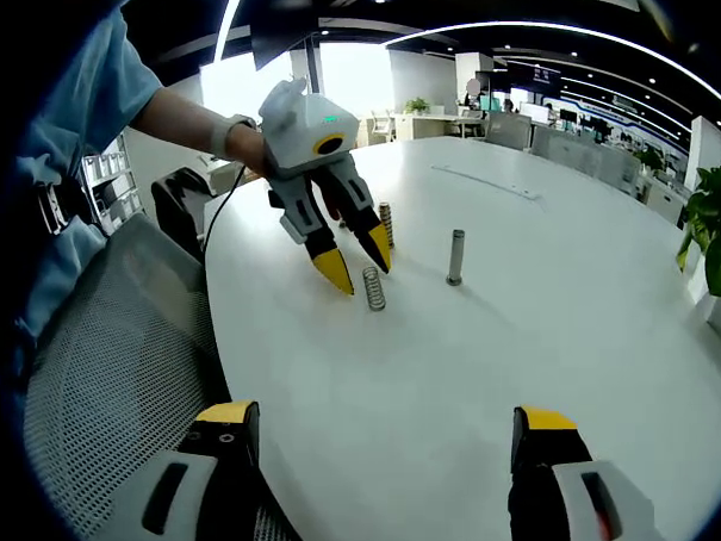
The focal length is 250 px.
Would you say the point at <530, 411> lies more than 50 mm from where the camera is?
Answer:
Yes
Please determine whether the point at <440, 416> is closer to the camera than the point at <358, 472>.
Answer:
No
Kindly provide the distance between the point at <423, 88> and the point at <530, 411>. Use mm. Tell me briefly.
Answer:
About 5557 mm apart.
Tell me which of the point at <423, 88> and the point at <421, 143> is more distant from the lens. Tell me briefly.
Answer:
The point at <423, 88>.
Depth ordering question: the point at <426, 324> in front of the point at <429, 78> relative to the camera?
Answer:
Yes
Measure how far the point at <421, 143> and the point at <429, 78> are from each other. Use mm. Tell me briefly.
Answer:
Around 4655 mm.
